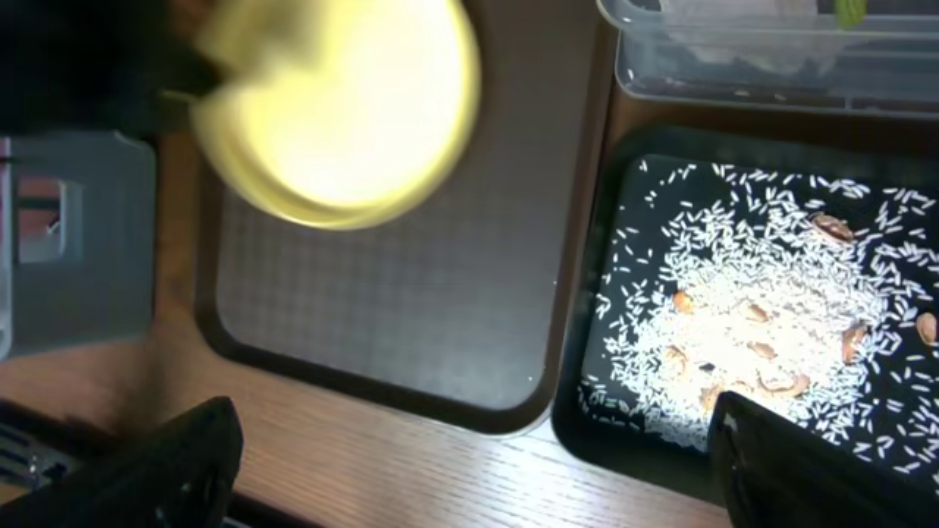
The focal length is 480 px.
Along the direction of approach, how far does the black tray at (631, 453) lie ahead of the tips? About 13.8 centimetres along the axis.
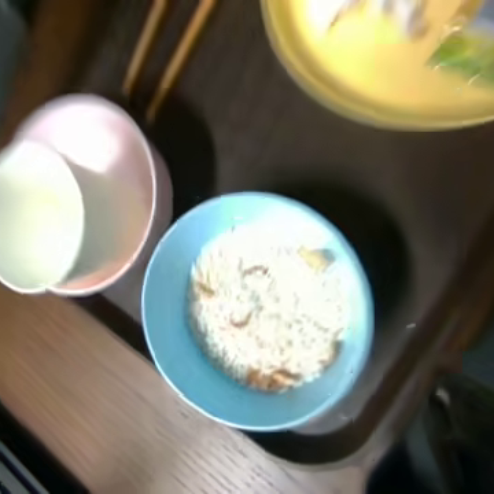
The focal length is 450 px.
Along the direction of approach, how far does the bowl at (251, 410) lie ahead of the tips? About 10.5 centimetres along the axis.
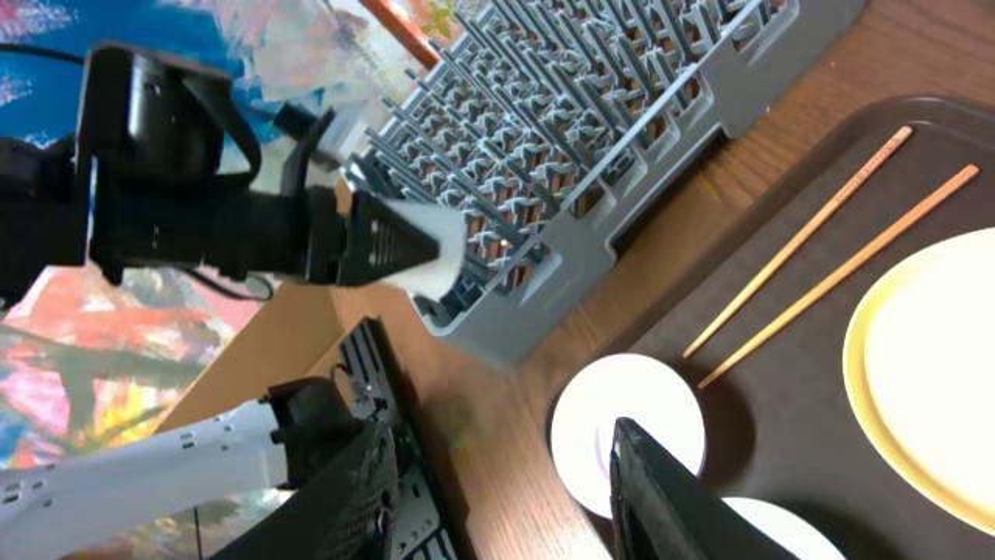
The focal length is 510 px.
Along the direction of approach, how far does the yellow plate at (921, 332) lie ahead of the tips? About 21.0 centimetres along the axis.
